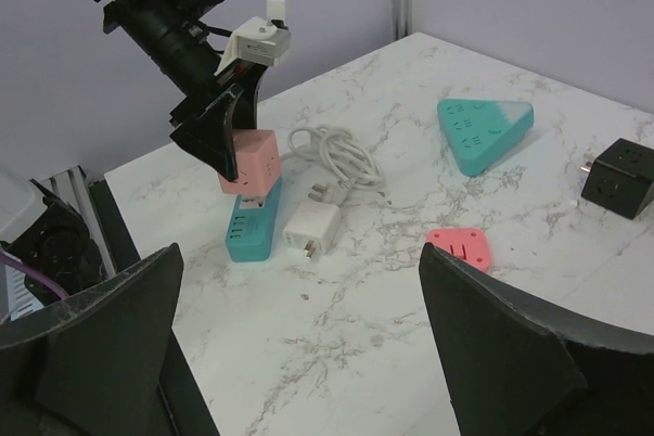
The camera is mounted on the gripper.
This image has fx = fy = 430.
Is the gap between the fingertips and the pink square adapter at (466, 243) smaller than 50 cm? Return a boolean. true
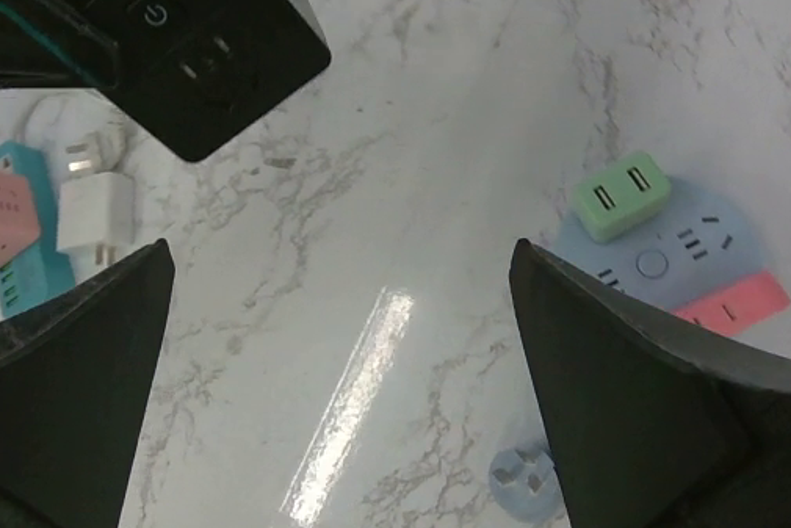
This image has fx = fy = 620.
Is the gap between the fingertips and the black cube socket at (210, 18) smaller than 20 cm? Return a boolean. true
